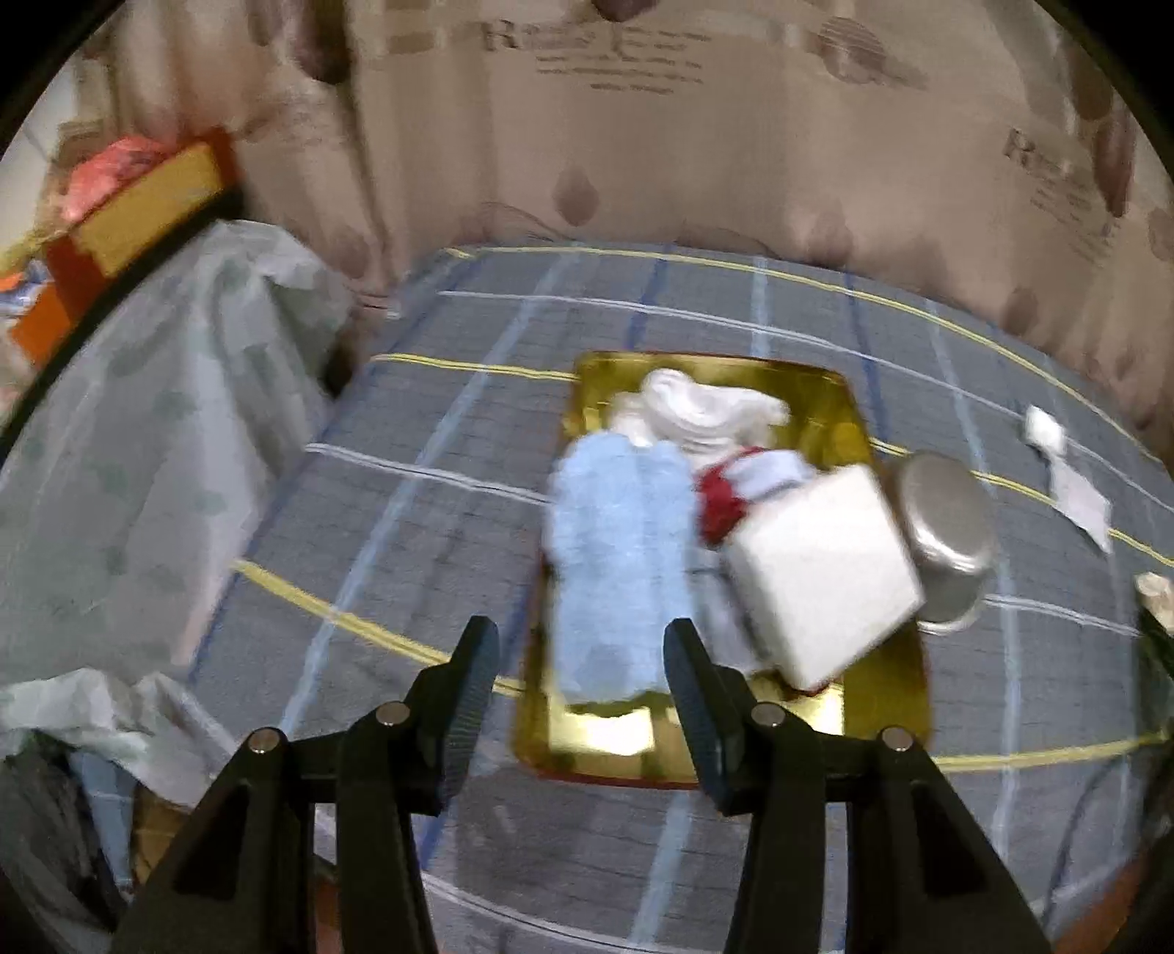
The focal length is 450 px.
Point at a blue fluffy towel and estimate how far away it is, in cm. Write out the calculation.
Pixel: (621, 525)
Edge pixels: (554, 567), (688, 567)
Size in the image = 688 − 554 = 134 px
Physical size ≈ 5.7 cm
Depth = focal length × physical size ÷ size in the image = 450 × 5.7 ÷ 134 = 19.1 cm
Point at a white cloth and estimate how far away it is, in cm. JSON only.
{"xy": [821, 568], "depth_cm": 15.3}
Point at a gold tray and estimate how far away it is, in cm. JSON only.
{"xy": [621, 743], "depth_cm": 18.8}
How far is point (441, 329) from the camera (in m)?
0.39
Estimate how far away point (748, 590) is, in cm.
16.6
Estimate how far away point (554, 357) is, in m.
0.35
